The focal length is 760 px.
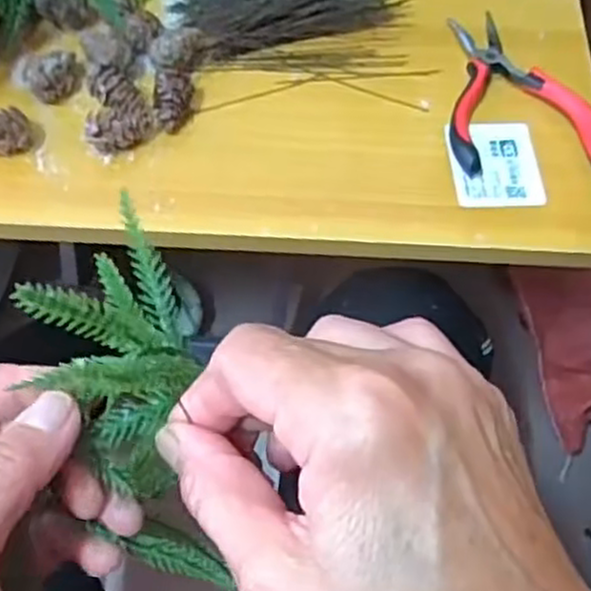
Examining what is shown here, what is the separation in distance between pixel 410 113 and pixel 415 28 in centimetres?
7.0

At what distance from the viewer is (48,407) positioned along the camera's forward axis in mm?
211

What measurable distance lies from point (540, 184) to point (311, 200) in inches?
5.11

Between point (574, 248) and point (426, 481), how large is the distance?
296 mm

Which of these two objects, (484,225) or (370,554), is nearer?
(370,554)

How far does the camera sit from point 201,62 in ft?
1.525

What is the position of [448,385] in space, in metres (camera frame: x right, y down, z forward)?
(0.035, 0.021, 0.175)

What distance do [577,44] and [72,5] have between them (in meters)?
0.314

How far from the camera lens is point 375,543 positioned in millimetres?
159

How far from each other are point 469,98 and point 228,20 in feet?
0.511

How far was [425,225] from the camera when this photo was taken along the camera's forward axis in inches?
16.78

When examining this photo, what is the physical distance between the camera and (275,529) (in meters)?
0.180

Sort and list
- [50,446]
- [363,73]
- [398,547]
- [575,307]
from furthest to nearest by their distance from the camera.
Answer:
[575,307] → [363,73] → [50,446] → [398,547]

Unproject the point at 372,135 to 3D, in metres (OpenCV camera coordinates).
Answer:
(0.045, -0.093, 0.450)

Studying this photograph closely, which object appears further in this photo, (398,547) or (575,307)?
(575,307)

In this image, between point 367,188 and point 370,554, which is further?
point 367,188

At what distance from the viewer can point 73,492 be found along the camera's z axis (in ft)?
0.721

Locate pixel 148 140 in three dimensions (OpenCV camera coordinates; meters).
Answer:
(-0.084, -0.088, 0.438)

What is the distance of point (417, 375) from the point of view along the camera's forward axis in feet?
0.569

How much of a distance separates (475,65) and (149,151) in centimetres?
20.1

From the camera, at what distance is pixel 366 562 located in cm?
15.9

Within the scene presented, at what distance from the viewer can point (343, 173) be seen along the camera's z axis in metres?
0.439

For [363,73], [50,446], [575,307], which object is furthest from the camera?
[575,307]
